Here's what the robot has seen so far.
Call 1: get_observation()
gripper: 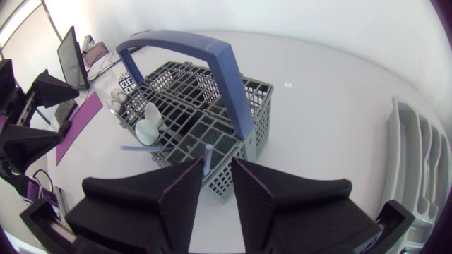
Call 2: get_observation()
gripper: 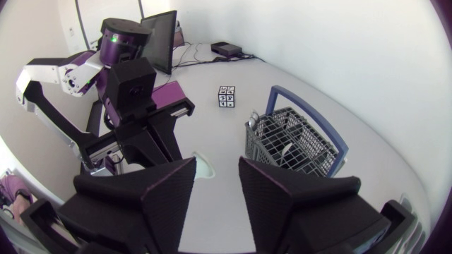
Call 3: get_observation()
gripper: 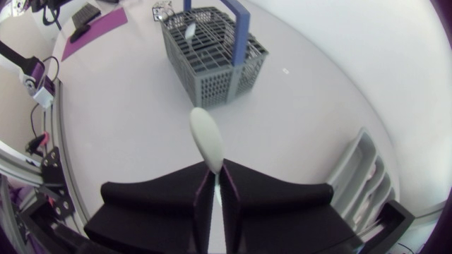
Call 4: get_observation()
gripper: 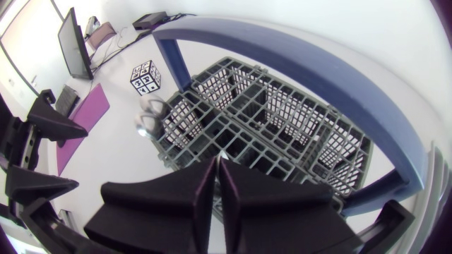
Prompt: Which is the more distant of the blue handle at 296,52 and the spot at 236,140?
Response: the spot at 236,140

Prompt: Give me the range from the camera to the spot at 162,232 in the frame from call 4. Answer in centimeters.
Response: 3.3 centimetres

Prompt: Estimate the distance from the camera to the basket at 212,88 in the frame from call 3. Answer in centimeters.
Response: 27.4 centimetres

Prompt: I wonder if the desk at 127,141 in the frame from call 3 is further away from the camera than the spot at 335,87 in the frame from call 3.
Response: no

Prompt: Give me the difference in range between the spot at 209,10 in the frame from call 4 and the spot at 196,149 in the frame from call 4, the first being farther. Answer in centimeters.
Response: 46.2 centimetres

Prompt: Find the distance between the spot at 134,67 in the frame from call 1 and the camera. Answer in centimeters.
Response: 23.6 centimetres

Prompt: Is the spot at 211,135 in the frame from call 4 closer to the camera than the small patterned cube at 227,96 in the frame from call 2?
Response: yes

